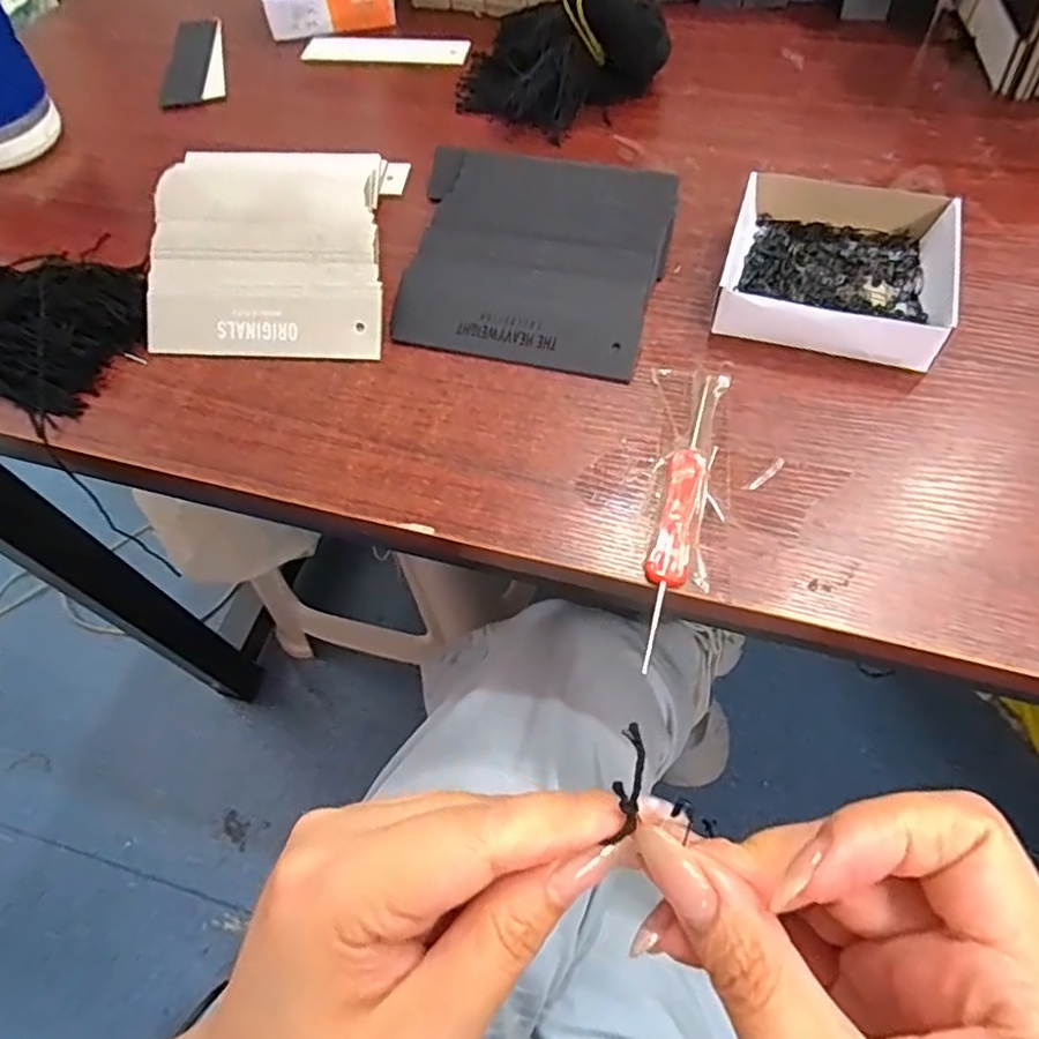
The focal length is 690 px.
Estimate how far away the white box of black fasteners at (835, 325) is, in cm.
34.9
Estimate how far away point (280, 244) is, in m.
0.368
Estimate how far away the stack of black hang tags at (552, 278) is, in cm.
36.8
